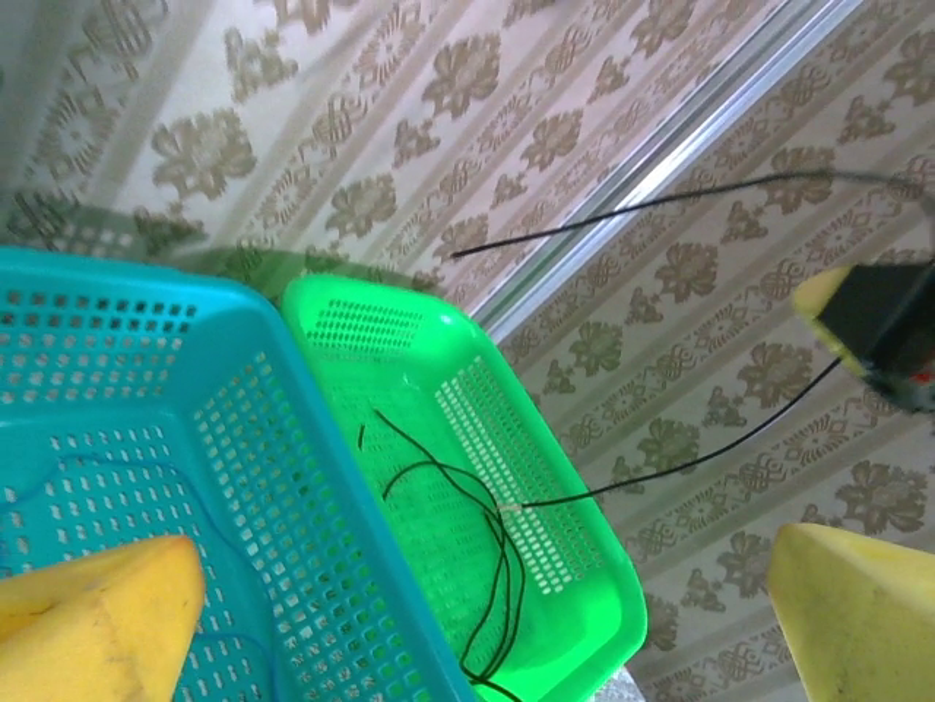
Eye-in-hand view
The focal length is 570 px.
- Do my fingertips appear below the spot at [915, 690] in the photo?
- No
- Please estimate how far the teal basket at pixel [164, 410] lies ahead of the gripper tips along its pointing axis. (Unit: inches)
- 10.8 in
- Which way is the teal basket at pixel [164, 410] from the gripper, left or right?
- Left
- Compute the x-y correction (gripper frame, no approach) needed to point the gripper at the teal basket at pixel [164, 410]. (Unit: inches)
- Left: 8.7 in, down: 5.6 in
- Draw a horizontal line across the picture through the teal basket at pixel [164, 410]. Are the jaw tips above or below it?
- Below
